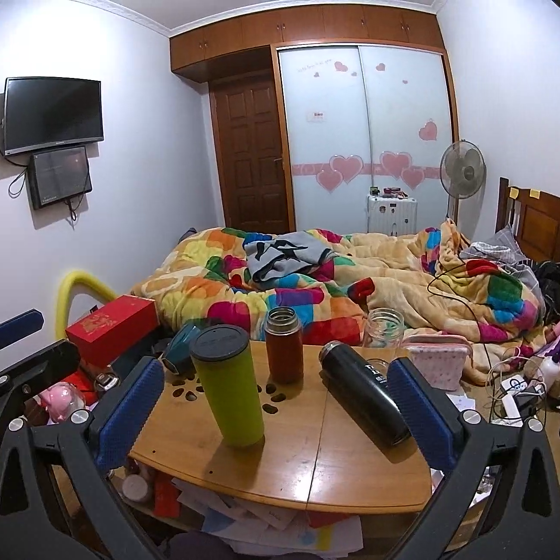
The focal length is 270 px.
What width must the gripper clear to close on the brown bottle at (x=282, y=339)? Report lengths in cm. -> 5.7 centimeters.
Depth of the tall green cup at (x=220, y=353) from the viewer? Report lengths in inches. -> 9.9 inches.
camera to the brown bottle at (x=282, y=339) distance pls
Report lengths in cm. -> 40.2 centimeters.
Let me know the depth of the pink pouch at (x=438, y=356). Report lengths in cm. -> 53.5 centimeters.
